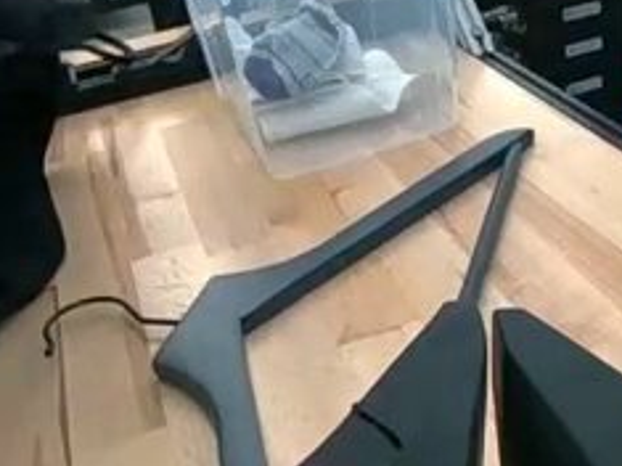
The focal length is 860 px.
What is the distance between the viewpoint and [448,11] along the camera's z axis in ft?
1.87

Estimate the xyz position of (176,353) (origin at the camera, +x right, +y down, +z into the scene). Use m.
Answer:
(-0.068, 0.061, 0.454)

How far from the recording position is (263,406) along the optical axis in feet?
1.38

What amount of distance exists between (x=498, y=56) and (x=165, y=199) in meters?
0.31

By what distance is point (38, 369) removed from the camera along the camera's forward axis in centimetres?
47.9

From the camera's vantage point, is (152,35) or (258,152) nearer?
(258,152)

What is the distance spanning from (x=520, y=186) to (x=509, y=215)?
3.4 centimetres

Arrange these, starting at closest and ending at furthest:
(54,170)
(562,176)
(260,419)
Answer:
(260,419) < (562,176) < (54,170)

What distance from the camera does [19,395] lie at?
1.518 ft

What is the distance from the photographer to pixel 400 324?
1.486ft

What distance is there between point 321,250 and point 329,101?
0.399 ft

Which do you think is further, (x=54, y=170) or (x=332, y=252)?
(x=54, y=170)

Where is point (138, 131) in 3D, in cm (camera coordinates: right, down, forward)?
(-14.0, -8.5, 72.4)

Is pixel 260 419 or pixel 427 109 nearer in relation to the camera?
pixel 260 419

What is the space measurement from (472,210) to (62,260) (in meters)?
0.26

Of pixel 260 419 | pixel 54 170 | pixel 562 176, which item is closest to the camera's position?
pixel 260 419

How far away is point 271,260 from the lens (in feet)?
1.72

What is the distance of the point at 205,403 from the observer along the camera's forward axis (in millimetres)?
425

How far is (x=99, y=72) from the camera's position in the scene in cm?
80.9

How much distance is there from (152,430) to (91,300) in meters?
0.12

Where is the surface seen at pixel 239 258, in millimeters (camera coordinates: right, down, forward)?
(-42, 15, 533)

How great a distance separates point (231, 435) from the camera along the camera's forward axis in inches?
15.67

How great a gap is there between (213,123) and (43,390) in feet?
1.01
